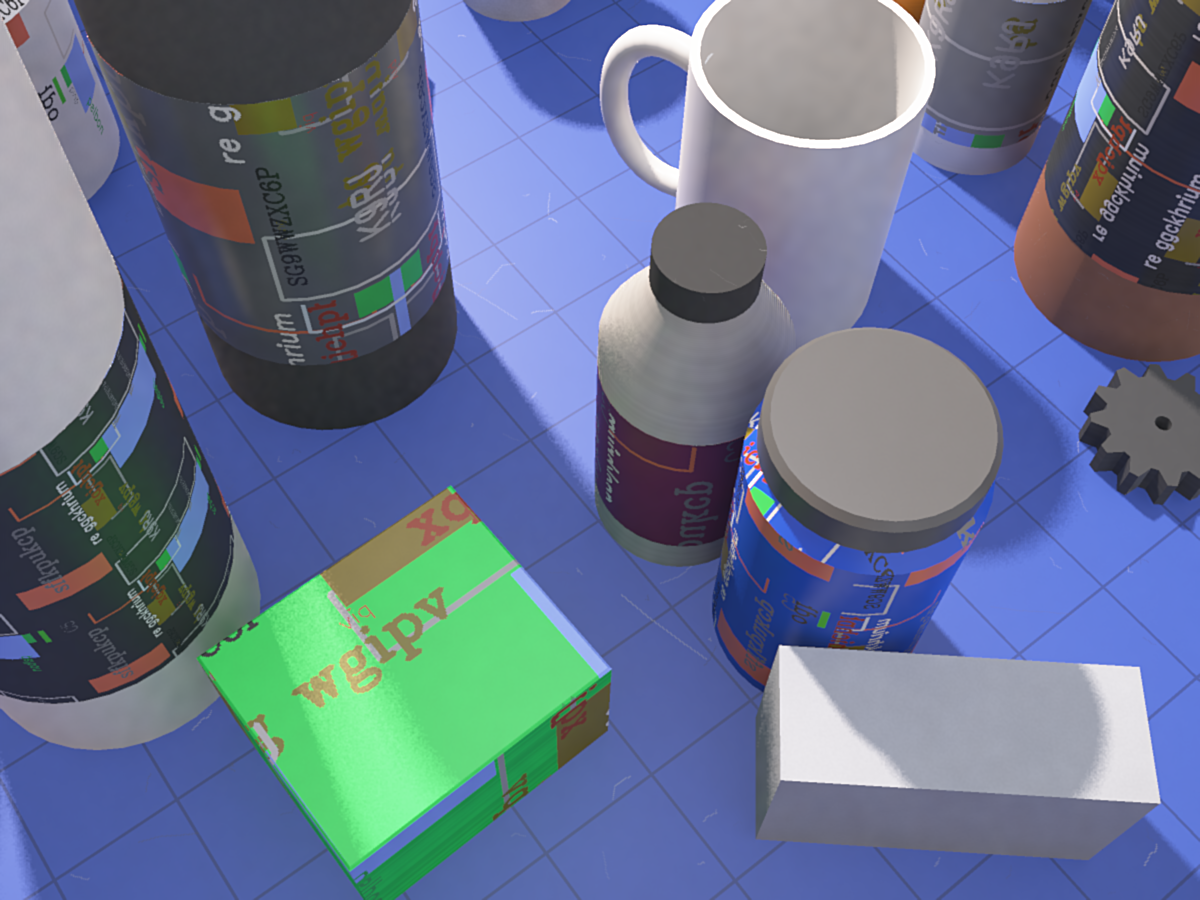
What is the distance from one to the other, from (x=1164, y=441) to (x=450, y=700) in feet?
0.85

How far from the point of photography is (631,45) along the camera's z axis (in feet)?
1.48

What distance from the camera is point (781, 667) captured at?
1.211ft

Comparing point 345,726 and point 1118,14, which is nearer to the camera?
point 345,726

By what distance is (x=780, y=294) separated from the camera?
1.516ft

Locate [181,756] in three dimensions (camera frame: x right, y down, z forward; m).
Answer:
(-0.127, 0.093, 0.413)

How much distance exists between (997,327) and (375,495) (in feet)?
0.77

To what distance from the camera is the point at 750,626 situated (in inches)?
15.47

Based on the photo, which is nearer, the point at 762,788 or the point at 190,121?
the point at 190,121

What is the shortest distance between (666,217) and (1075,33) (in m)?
0.22

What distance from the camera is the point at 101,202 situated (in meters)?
0.53

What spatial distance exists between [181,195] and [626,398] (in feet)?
0.45

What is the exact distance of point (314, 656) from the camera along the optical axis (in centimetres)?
37.5

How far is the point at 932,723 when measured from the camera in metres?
0.36

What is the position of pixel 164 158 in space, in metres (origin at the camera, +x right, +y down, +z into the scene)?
(-0.117, -0.079, 0.366)

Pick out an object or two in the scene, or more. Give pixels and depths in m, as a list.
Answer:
- box [412,693]: 0.370 m
- bottle [684,383]: 0.366 m

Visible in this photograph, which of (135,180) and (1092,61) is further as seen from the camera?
(135,180)

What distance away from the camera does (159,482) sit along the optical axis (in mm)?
337
